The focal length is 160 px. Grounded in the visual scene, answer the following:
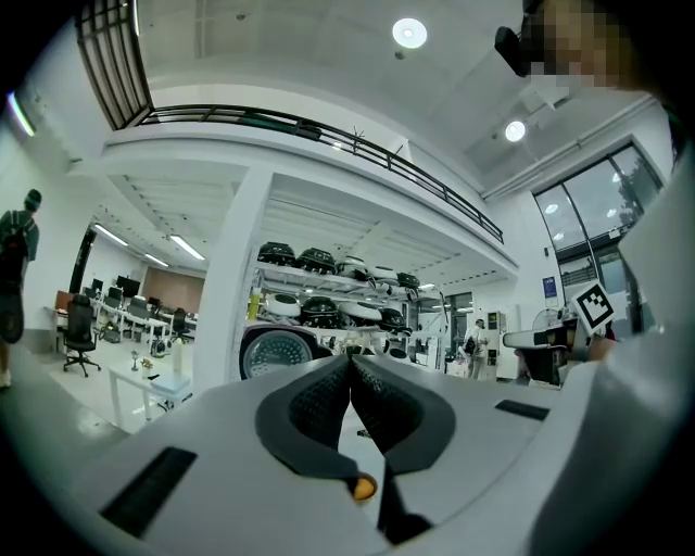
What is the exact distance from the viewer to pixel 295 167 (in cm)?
128.7

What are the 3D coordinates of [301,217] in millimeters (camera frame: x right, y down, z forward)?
(-676, -904, 2313)

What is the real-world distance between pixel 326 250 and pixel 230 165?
2.352m

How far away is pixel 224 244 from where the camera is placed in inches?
37.32

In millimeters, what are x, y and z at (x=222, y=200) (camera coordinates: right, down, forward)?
(-1754, -1101, 1858)

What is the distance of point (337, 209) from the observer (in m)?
2.079

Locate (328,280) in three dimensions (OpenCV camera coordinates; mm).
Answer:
(-149, 19, 1319)

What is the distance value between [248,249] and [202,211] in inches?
82.93

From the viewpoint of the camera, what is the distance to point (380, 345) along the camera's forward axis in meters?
1.314

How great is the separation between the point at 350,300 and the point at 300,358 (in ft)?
4.954

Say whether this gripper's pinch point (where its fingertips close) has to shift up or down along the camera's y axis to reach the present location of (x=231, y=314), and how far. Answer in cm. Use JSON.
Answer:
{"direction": "down", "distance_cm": 17.4}

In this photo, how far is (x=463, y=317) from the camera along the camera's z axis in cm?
457.6

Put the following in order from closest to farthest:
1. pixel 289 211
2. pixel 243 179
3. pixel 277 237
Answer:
pixel 243 179
pixel 289 211
pixel 277 237

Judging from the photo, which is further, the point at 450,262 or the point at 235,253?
the point at 450,262

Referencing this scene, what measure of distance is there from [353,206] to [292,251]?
2.710ft

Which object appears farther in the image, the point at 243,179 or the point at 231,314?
the point at 243,179

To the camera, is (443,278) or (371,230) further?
(443,278)

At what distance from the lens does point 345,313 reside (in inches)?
55.56

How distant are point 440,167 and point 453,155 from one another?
688 mm

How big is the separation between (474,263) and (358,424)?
3862mm

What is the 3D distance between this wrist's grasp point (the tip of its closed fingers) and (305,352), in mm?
509

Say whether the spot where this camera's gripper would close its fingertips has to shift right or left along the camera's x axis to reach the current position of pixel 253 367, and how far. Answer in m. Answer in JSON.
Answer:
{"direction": "left", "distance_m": 0.319}

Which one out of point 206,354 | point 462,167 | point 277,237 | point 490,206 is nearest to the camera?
point 206,354

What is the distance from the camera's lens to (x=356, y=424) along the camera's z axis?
1148mm

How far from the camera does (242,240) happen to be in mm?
1002

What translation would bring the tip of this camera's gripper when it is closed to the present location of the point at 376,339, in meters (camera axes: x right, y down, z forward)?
(0.240, 0.462, 1.216)

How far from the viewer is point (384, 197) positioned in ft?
5.289
